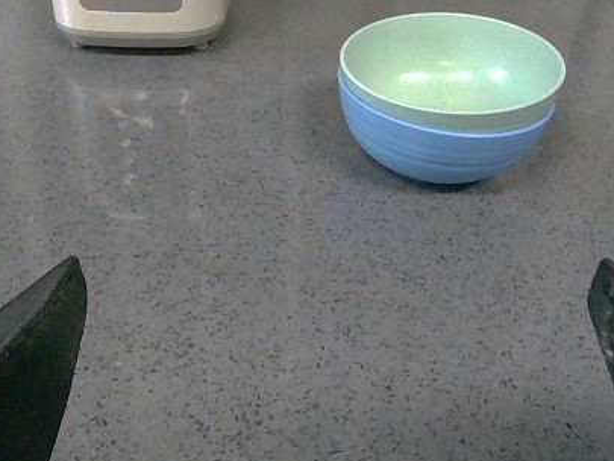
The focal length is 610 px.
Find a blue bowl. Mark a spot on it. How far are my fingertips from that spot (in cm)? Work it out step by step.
Where the fingertips would meet: at (328, 280), depth ≈ 10.2 cm
Blue bowl: at (444, 149), depth ≈ 34.4 cm
Forward = object depth − fingertip depth = 34.4 − 10.2 = 24.2 cm
Right of the fingertips ≈ 8.8 cm
Down from the fingertips ≈ -2.3 cm
Distance = √(forward² + right² + down²) = √(24.2² + 8.8² + (-2.3)²) = 25.9 cm
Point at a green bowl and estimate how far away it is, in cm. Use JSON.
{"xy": [451, 70], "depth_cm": 44.2}
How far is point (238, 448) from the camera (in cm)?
23.0
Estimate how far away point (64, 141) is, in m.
0.41
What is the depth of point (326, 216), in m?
0.35
